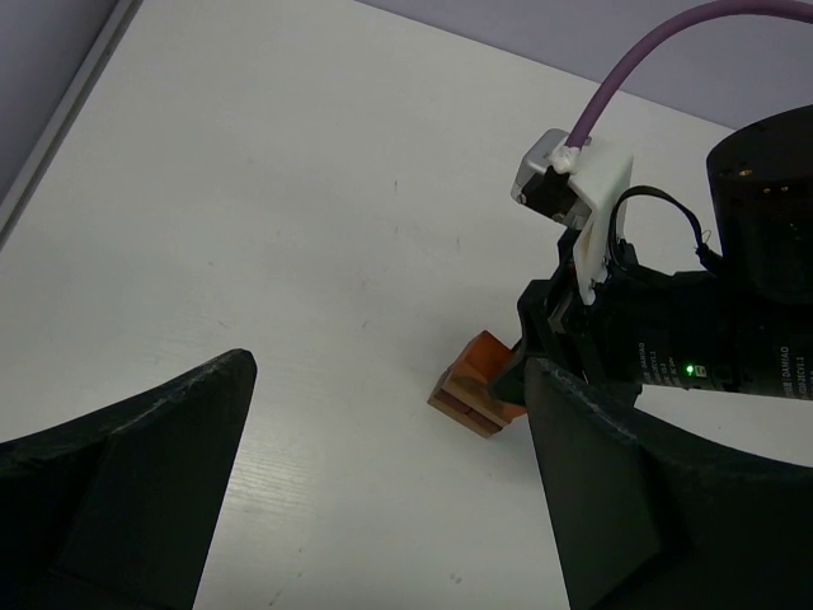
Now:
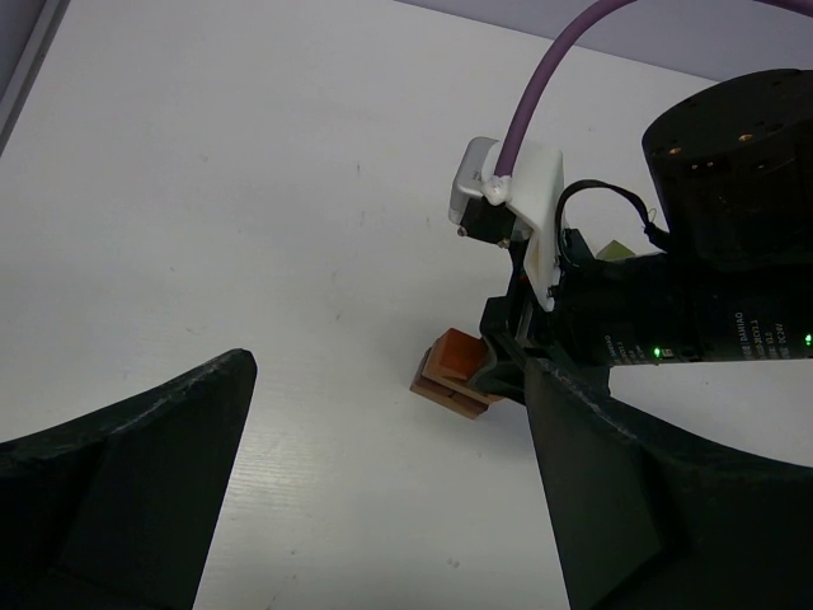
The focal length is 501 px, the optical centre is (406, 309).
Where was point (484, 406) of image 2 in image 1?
[499, 427]
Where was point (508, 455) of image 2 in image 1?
[519, 478]
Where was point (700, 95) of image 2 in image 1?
moved
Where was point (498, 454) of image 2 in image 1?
[509, 476]
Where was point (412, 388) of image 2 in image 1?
[429, 401]
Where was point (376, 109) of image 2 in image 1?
[418, 130]
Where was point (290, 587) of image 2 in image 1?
[293, 586]
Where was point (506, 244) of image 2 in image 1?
moved
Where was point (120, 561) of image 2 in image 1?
on the gripper
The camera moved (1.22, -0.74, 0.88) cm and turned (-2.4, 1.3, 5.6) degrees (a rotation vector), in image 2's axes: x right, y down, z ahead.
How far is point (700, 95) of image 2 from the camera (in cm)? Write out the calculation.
In image 1: it moved, so can't triangulate
Depth by eye ≈ 19.0 cm
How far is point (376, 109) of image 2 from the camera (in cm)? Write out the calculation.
In image 1: (418, 130)
Lens distortion: small
Without the rotation = (418, 130) rotated by (2.4, -1.3, -5.6) degrees = (388, 106)
Shift in x = 388 - 376 = 12 px
Pixels from centre = 388 - 406 = -18 px
Depth = (focal length · move right - pixels from centre · move ahead) / shift = (501 · 1.22 - (-18) · 0.88) / 12 = (611.22 - (-15.84)) / 12 = 627.06 / 12 = 52.3 cm
